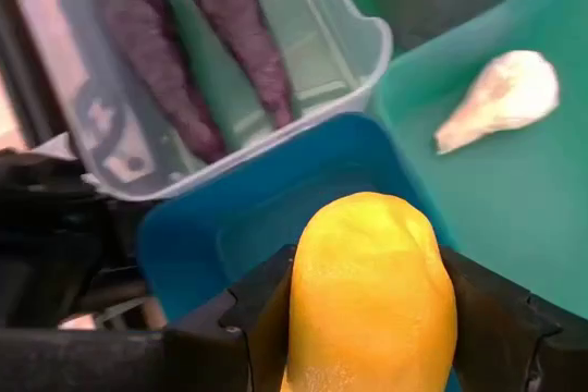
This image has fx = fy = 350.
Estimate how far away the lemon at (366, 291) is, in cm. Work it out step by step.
Actual size ≈ 3.7 cm
Edge pixels: (291, 291), (454, 291)
Size in pixels = 454 - 291 = 163 px
Distance = focal length * actual size / size in pixels = 350 * 3.7 / 163 = 7.9 cm
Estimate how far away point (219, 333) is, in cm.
5.6
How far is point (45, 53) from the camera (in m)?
0.25
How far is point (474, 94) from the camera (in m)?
0.20
